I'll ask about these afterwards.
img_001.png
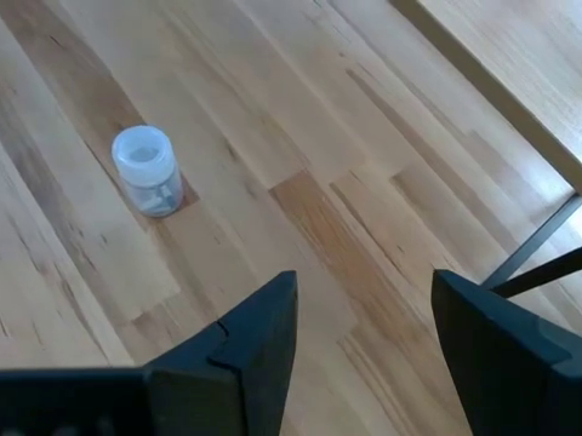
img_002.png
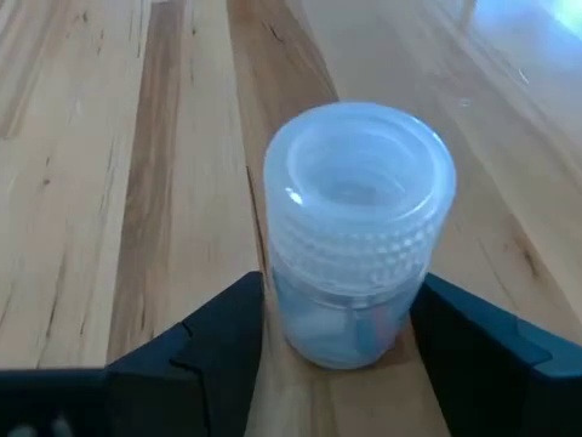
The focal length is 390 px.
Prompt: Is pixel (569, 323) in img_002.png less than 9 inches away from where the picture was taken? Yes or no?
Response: Yes

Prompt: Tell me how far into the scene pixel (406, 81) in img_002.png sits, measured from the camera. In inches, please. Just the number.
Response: 7.0

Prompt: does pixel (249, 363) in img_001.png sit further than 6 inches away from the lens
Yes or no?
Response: No

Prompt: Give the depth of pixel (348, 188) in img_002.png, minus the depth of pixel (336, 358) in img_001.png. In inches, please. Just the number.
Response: -7.6

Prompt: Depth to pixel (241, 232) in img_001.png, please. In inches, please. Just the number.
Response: 11.2

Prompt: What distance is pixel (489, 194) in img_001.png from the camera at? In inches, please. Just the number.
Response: 13.0

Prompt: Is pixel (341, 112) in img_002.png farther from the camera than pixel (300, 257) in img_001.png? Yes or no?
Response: No

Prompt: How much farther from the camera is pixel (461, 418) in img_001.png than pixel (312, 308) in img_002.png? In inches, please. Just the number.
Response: 6.9

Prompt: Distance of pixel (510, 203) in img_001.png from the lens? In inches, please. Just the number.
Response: 13.0

